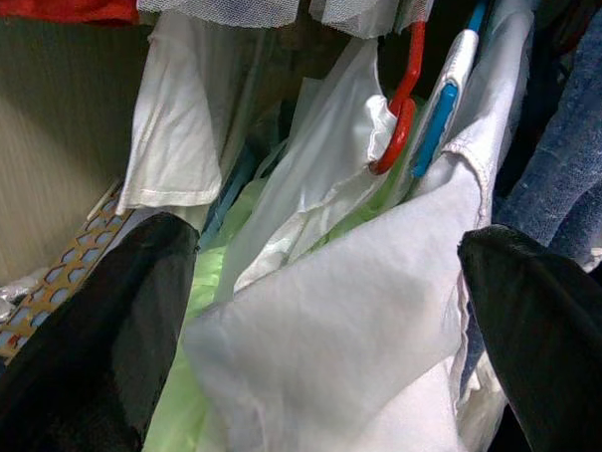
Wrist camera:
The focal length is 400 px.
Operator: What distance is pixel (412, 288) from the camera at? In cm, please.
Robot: 15.3 cm.
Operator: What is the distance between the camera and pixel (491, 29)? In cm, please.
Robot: Close to 22.6 cm.
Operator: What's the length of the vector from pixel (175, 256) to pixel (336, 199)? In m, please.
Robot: roughly 0.160 m
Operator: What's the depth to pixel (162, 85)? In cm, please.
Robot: I'd estimate 28.9 cm.
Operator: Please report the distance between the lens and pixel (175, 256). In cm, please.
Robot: Pixel (175, 256) sits about 8.3 cm away.
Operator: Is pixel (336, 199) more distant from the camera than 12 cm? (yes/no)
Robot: yes
